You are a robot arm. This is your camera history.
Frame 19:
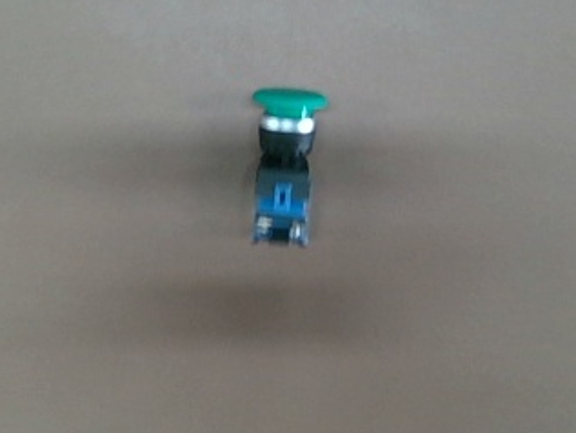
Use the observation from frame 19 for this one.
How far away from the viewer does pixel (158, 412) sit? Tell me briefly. Looks like 42.4 centimeters.
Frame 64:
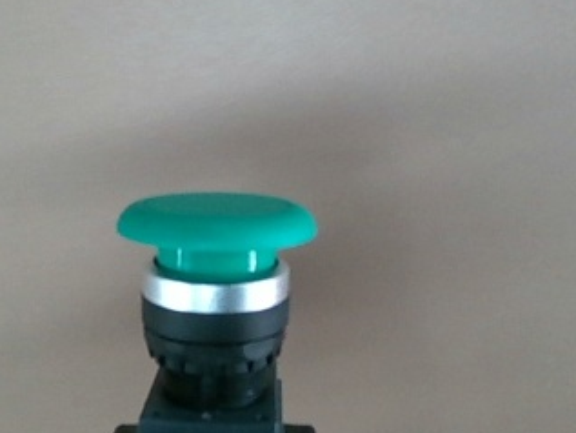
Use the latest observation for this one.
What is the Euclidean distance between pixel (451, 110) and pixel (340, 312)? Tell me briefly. I get 11.5 centimeters.
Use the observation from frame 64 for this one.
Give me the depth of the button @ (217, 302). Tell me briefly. It's 13.0 centimeters away.
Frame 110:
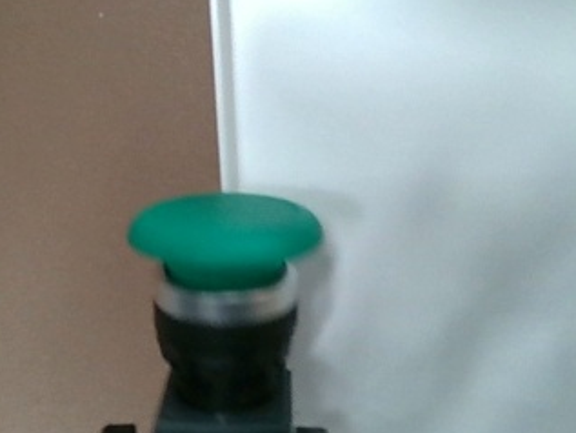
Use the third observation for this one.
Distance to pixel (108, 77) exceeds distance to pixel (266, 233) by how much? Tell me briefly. 12.2 centimeters, approximately.
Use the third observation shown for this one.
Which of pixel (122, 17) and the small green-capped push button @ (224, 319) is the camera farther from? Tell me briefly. pixel (122, 17)
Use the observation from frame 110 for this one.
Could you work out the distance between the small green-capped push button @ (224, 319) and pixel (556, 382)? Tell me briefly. Around 10.3 centimeters, point to point.
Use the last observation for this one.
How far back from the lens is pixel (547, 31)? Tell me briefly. I'd say 15.9 centimeters.
